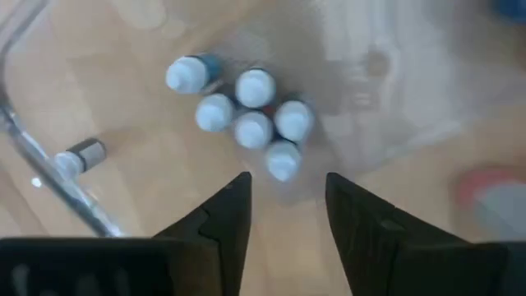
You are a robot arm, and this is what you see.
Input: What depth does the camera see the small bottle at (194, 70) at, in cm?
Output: about 12.6 centimetres
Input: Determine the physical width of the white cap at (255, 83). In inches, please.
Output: about 0.8 inches
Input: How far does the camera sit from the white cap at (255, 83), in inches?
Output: about 4.9 inches
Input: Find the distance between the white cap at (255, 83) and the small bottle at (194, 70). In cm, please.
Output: about 3.0 centimetres
